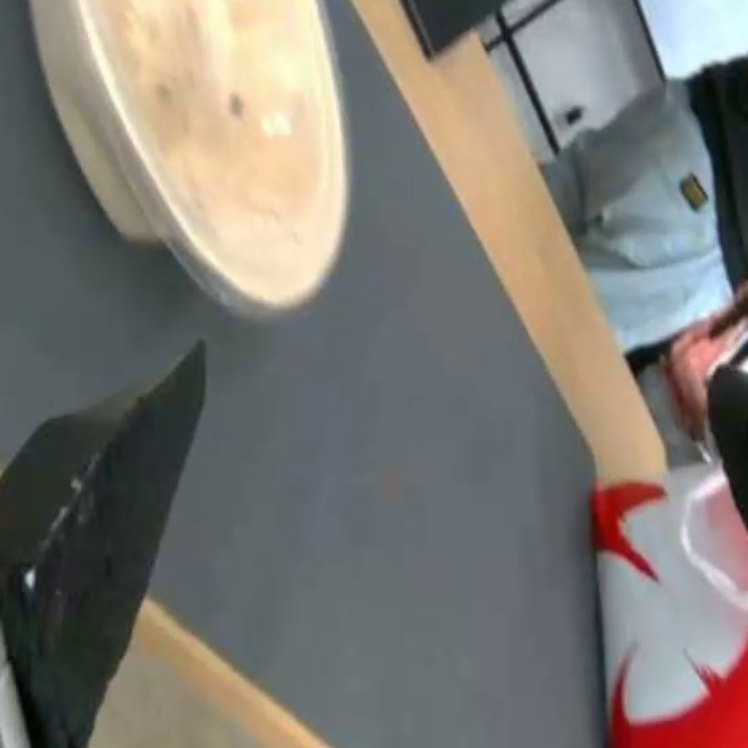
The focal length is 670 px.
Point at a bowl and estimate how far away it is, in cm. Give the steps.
Position in the image: (204, 91)
Endpoints: (60, 121), (335, 76)
Size in the image = sqrt((335 - 60)**2 + (121 - 76)**2) = 279 px
True size ~ 12.3 cm
Depth = focal length * true size / size in the image = 670 * 12.3 / 279 = 29.5 cm
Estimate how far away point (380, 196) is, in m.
0.48
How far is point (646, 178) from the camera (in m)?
1.29
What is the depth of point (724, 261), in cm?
125.7
